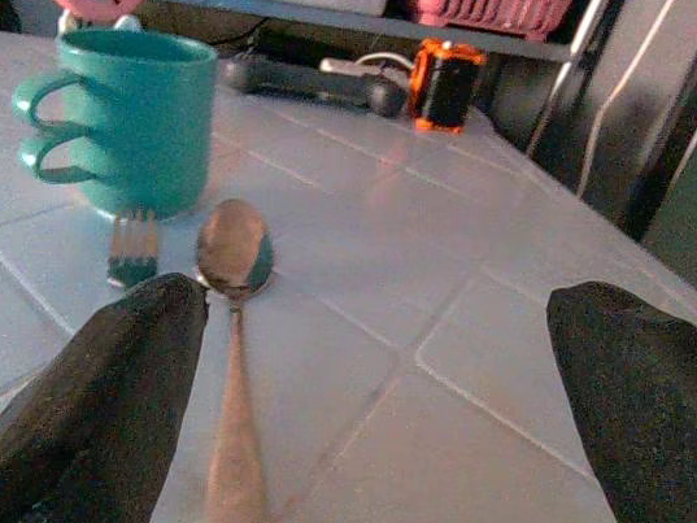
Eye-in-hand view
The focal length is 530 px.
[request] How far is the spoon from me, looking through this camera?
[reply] That's 8.7 inches.
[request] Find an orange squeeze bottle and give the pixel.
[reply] I can't spot any orange squeeze bottle.
